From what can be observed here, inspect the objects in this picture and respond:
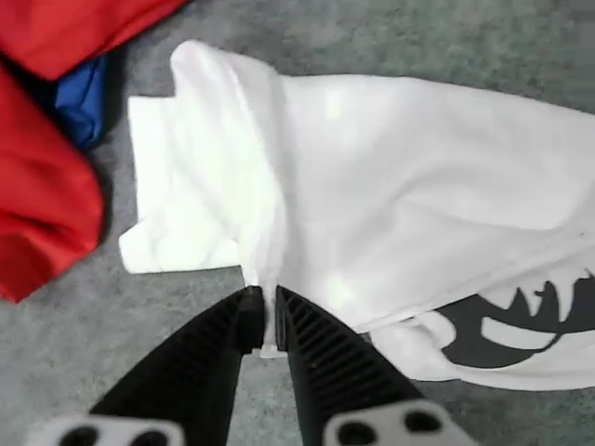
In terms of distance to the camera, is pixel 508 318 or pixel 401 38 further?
pixel 401 38

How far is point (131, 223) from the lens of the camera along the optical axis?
0.21m

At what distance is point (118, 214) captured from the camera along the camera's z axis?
0.688 feet

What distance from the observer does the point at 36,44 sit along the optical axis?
16.4 cm

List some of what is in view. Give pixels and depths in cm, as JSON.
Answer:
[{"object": "red shirt", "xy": [46, 213], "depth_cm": 19.2}]

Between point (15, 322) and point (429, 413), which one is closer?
point (429, 413)

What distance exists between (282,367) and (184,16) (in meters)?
0.18

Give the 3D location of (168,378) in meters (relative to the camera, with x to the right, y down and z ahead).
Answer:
(-0.025, 0.033, 0.088)

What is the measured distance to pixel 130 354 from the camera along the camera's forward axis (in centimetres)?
23.2

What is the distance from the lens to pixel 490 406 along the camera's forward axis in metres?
0.23

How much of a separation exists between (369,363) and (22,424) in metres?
0.25

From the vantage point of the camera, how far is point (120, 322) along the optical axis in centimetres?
22.7

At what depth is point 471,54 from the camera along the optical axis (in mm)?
180

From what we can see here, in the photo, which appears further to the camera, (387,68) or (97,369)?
(97,369)

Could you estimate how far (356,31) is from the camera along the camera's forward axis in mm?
180

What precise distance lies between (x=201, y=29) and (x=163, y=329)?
15.0cm

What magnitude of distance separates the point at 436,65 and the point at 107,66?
14.4 centimetres

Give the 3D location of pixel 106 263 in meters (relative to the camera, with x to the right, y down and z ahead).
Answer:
(-0.093, 0.023, 0.218)
